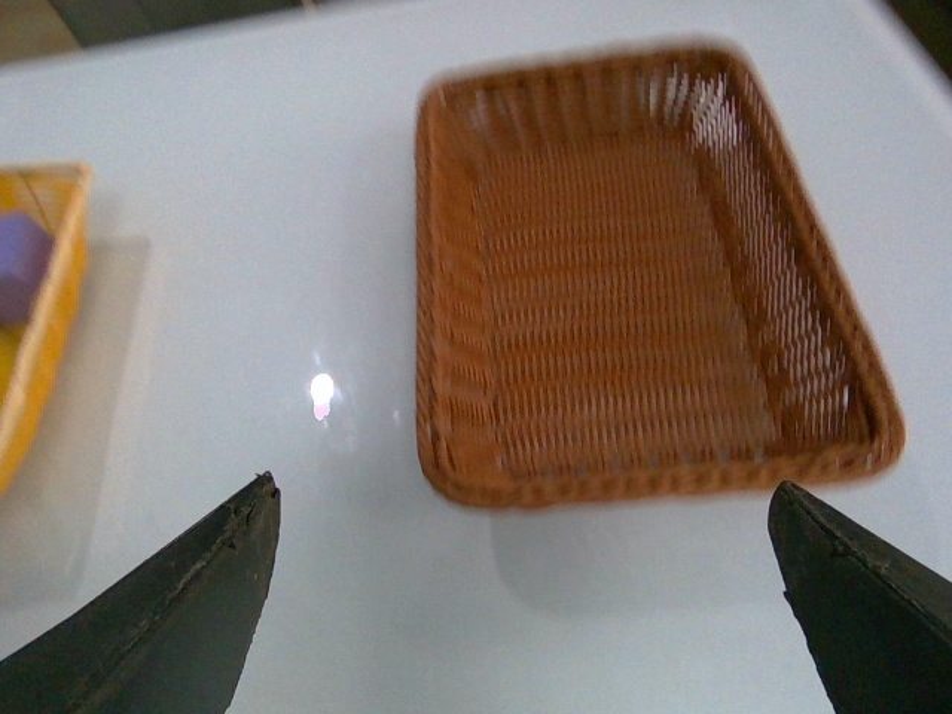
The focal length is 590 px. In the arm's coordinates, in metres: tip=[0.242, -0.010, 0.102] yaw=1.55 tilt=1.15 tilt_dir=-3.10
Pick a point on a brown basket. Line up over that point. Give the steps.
Brown basket: at (640, 326)
Going straight down, the gripper lands at: (549, 691)
Error right in the picture ≈ 0.074 m
Error up in the picture ≈ 0.214 m
Picture right, in the arm's axes = (cos(yaw), sin(yaw)) = (cos(1.55), sin(1.55)) = (0.021, 1.000)
Picture up, in the arm's axes = (-sin(yaw), cos(yaw)) = (-1.000, 0.021)
Move = error right × picture right + error up × picture up = 0.074 × (0.021, 1.000) + 0.214 × (-1.000, 0.021) = (-0.212, 0.078) m
New position = tip + move = (0.242, -0.010) + (-0.212, 0.078) = (0.030, 0.068) m
Distance to move = √((-0.212)² + 0.078²) = 0.226 m
Lined up to begin with (within 0.02 m)? 0.226 ≥ 0.02, so no
